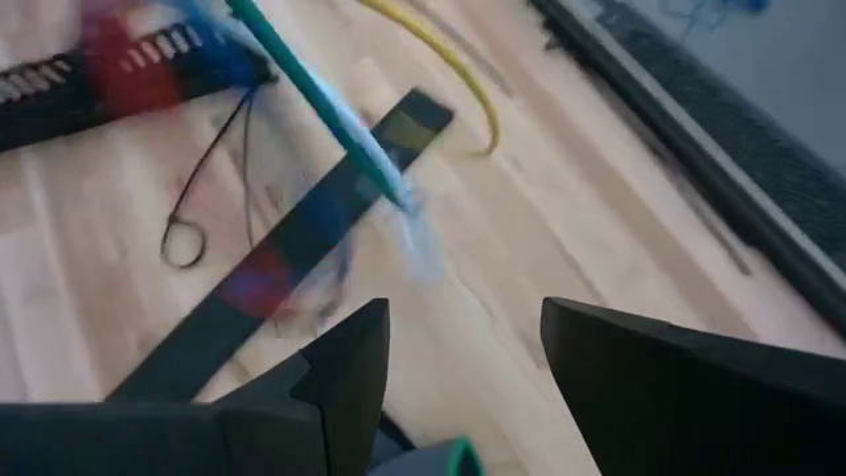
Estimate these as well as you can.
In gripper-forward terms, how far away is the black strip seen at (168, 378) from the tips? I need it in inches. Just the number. 7.2
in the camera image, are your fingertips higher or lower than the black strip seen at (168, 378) Higher.
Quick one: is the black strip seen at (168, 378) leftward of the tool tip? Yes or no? Yes.
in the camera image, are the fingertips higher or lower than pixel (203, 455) Higher.
